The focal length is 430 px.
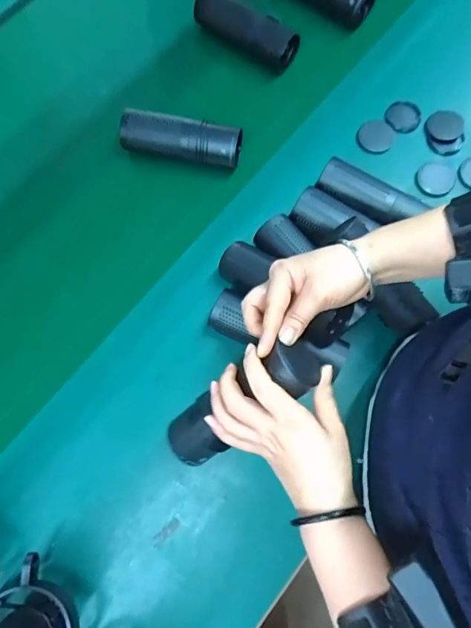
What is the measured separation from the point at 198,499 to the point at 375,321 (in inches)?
11.72

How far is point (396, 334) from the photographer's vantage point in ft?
1.714

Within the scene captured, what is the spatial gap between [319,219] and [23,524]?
0.507 m

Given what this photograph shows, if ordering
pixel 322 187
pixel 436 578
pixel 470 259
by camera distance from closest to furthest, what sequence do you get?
1. pixel 436 578
2. pixel 470 259
3. pixel 322 187

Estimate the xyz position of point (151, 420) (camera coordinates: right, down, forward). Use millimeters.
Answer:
(-103, 132, 534)

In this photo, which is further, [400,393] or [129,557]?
[129,557]

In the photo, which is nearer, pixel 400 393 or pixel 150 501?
pixel 400 393

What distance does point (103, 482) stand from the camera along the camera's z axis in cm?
51.8

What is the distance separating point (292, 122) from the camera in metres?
0.736

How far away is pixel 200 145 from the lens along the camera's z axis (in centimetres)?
58.3

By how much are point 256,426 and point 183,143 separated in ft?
1.325

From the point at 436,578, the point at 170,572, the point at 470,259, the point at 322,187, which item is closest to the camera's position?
the point at 436,578

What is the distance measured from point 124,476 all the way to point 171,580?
0.125 m

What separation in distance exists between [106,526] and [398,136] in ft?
2.115

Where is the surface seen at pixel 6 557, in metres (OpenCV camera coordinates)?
(-0.261, 0.278, 0.492)

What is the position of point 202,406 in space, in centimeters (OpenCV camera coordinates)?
(-3.3, 9.3, 43.7)

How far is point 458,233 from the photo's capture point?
13.65 inches

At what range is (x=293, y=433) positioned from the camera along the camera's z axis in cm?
34.9

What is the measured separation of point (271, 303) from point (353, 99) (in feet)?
1.554

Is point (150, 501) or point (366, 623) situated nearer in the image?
point (366, 623)

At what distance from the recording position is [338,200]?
0.548m

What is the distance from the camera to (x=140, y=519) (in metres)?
0.500

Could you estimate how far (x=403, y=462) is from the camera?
0.343 m
